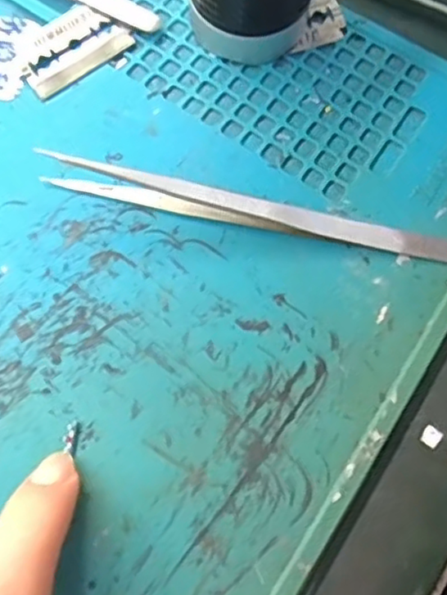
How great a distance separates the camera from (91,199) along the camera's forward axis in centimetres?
20.2

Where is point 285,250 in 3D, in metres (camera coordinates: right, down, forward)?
(0.019, -0.015, 0.200)

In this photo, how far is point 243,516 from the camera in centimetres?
17.7

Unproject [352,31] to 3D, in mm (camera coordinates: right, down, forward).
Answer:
(47, -96, 225)

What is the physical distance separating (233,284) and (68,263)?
52mm

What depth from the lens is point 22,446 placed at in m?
0.181

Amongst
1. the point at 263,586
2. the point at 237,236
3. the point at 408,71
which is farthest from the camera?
the point at 408,71

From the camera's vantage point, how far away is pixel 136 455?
181 millimetres

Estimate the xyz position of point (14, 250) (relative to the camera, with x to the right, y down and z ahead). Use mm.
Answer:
(-65, -15, 196)

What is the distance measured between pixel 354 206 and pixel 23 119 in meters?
0.114

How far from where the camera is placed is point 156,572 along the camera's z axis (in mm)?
173

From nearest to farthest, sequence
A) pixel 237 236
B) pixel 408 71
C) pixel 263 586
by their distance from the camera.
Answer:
1. pixel 263 586
2. pixel 237 236
3. pixel 408 71

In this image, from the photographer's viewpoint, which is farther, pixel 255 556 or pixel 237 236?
pixel 237 236

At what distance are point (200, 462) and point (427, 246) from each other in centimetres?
9.5

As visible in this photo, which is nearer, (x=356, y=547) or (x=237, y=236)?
(x=356, y=547)

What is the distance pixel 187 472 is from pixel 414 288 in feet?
0.284

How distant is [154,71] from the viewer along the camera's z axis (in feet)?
0.714

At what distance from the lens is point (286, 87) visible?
218 millimetres

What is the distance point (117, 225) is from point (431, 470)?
0.116m

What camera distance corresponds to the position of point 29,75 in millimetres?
212

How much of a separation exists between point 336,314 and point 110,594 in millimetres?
98

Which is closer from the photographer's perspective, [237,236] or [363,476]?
[363,476]

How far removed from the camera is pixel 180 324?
0.629ft
